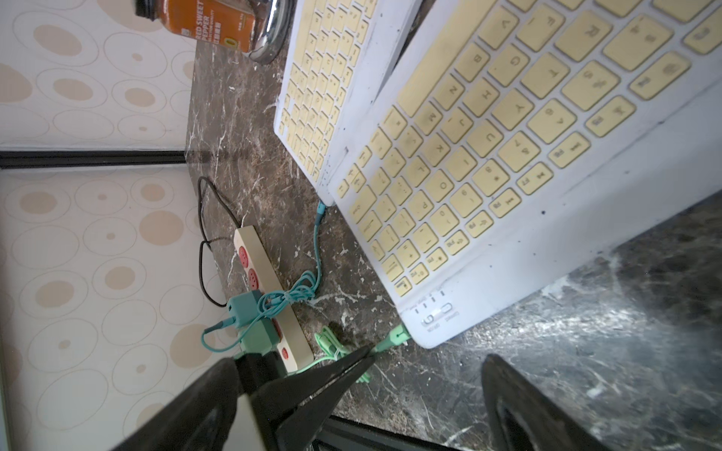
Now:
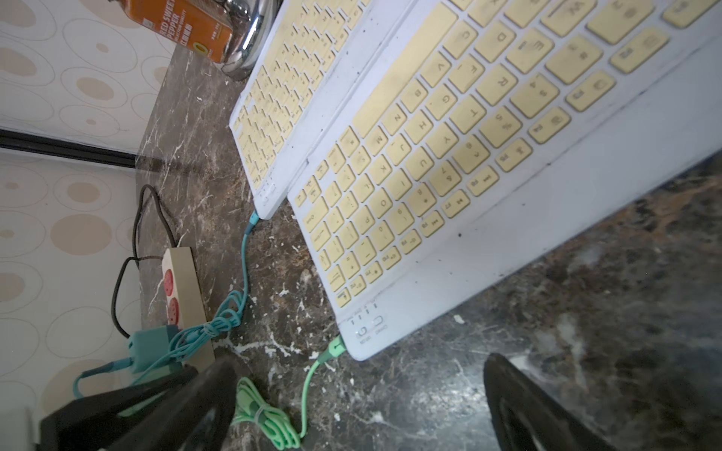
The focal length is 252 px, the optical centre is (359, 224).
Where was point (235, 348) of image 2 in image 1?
[309, 302]
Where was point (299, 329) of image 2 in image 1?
[362, 279]
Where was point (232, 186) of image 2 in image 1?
[280, 166]
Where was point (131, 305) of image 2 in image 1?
[212, 280]
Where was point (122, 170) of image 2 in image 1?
[176, 167]
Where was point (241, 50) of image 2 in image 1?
[266, 33]
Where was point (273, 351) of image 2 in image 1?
[342, 299]
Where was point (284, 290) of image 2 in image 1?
[344, 249]
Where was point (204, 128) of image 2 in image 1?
[242, 116]
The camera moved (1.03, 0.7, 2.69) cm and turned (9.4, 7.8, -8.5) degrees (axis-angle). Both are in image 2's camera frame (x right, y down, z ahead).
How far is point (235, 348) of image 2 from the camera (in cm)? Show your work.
Same point in image 1: (309, 302)
Lens distortion: small, but non-square pixels can throw off triangulation
Depth: about 29.9 cm
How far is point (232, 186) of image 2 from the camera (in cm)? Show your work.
Same point in image 1: (280, 166)
Lens distortion: small
Without the rotation = (280, 166) rotated by (-9.4, -7.8, 8.5) degrees = (250, 193)
Disparity in x = 250 - 232 = 18 px
Pixels from centre = 250 - 359 = -109 px
Depth = (focal length * move right - pixels from centre * move ahead) / disparity = (252 * 1.03 - (-109) * 2.69) / 18 = (259.56 - (-293.21)) / 18 = 552.77 / 18 = 30.7 cm
